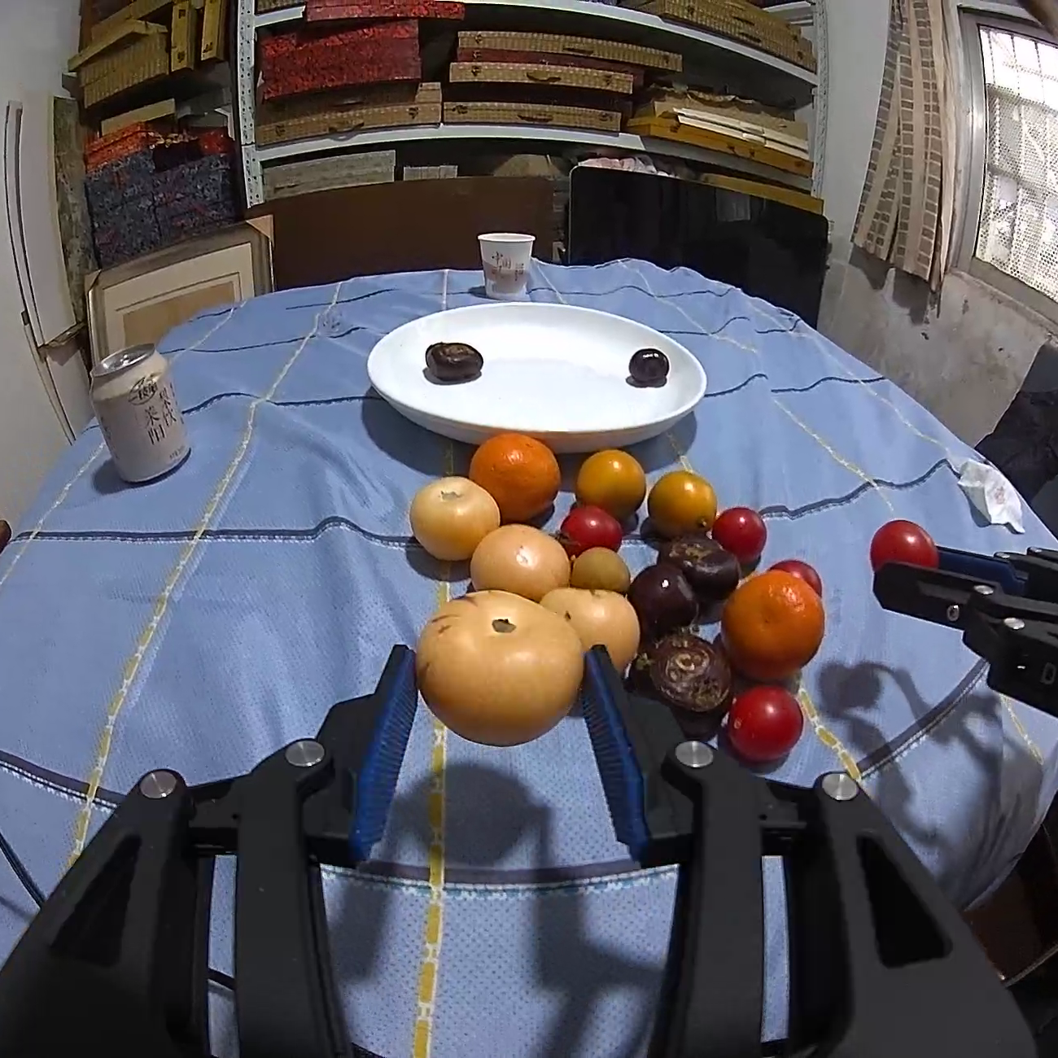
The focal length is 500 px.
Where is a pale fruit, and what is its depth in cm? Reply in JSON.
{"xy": [497, 662], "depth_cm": 10.8}
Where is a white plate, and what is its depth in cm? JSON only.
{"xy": [552, 380], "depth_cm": 38.8}
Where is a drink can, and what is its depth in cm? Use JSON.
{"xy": [131, 391], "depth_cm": 25.7}
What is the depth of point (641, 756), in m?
0.074
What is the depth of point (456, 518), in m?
0.228
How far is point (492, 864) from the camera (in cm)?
13.7
